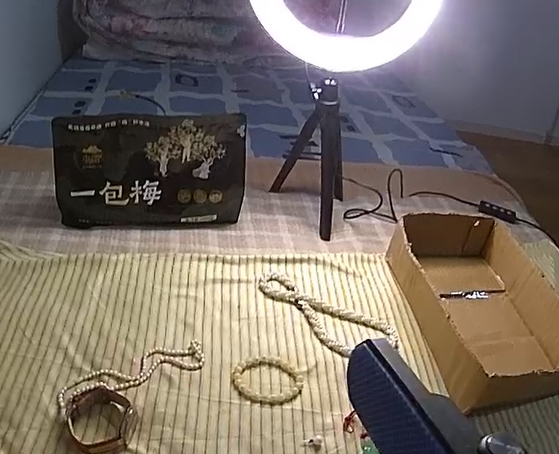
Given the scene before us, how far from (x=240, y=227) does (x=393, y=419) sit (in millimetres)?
567

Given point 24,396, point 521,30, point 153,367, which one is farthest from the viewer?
point 521,30

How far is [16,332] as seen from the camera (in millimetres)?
424

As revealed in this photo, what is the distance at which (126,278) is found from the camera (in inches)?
20.79

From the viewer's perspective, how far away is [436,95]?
2065mm

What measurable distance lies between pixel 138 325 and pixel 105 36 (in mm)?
1008

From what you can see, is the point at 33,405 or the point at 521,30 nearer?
the point at 33,405

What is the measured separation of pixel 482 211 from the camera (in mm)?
800

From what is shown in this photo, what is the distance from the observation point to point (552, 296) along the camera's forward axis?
536 millimetres

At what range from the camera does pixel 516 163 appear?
196.6cm

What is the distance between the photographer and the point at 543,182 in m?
1.868

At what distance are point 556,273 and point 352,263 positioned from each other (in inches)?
13.50

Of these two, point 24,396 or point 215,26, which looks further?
point 215,26

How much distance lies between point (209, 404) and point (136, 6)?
43.90 inches

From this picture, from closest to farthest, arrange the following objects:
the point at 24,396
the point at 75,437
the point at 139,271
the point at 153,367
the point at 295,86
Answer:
1. the point at 75,437
2. the point at 24,396
3. the point at 153,367
4. the point at 139,271
5. the point at 295,86

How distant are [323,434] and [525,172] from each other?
184.7cm

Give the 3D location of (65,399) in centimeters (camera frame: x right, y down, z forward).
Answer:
(-17.7, 15.4, 38.3)

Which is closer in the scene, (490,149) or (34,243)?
(34,243)

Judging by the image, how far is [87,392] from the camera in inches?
14.88

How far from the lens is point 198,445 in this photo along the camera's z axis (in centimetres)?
38.1

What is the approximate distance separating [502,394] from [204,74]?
1062mm

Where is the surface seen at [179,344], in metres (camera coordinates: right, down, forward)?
(-0.094, 0.116, 0.470)

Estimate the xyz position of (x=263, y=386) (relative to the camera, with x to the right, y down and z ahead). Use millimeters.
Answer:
(-9, 147, 445)
